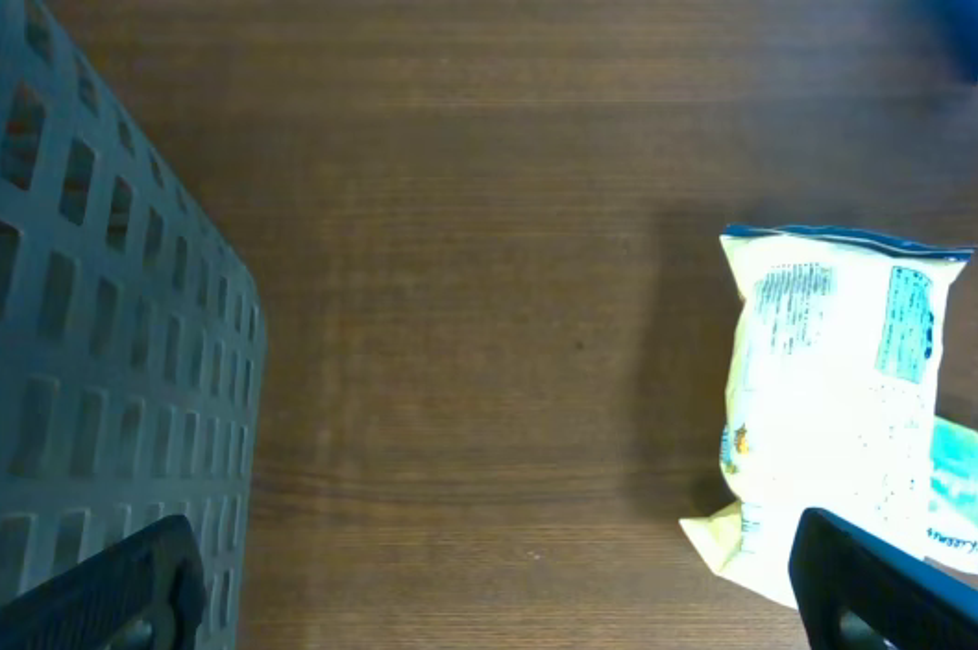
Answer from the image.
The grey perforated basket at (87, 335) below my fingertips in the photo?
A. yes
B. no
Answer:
B
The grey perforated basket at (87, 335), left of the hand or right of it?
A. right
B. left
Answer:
B
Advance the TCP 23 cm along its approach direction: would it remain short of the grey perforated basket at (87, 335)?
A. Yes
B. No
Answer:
B
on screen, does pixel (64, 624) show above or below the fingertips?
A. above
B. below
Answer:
B
